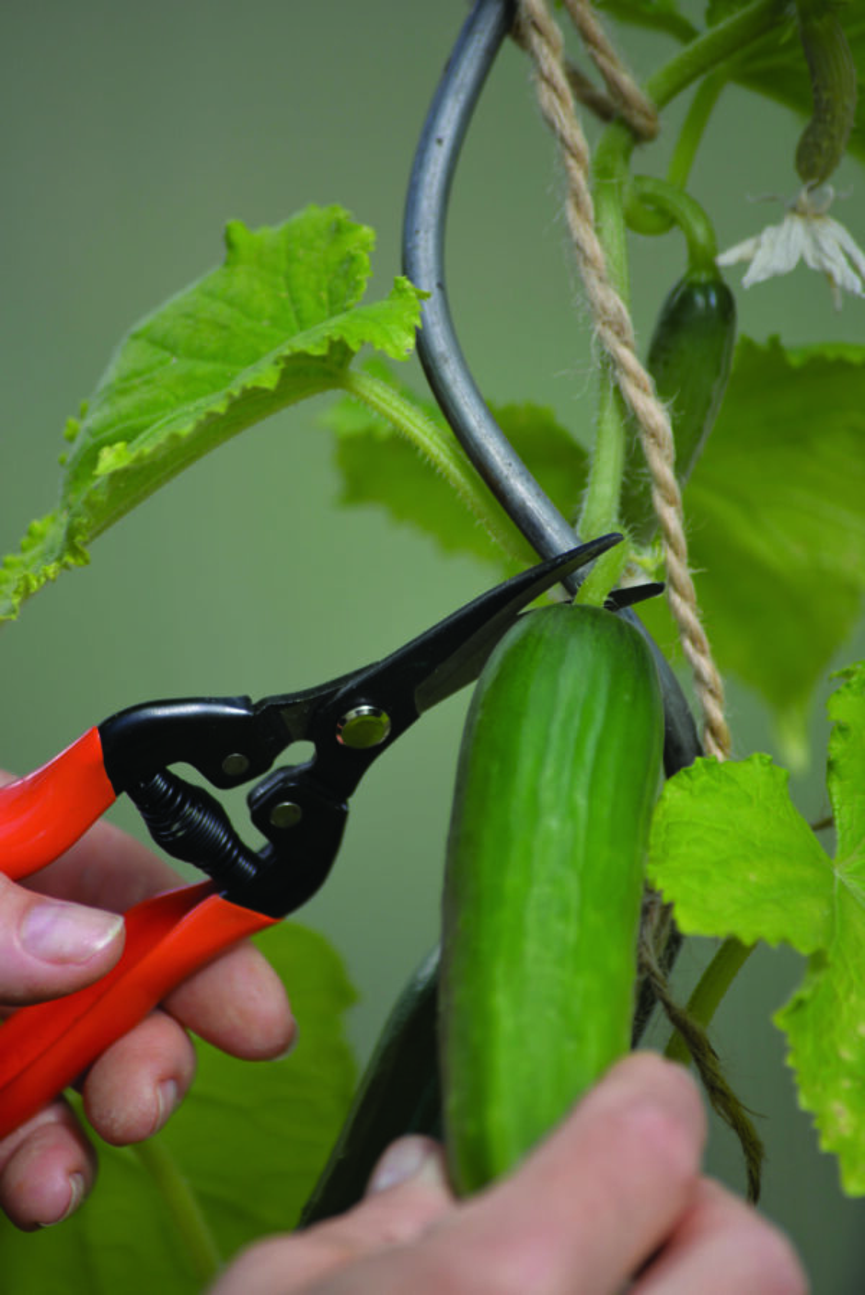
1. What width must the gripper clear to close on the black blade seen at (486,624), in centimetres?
1.2 centimetres
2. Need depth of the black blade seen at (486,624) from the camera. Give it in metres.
0.386 metres
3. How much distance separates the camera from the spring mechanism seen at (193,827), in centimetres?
39.9 centimetres
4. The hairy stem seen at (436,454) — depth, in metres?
0.414 metres
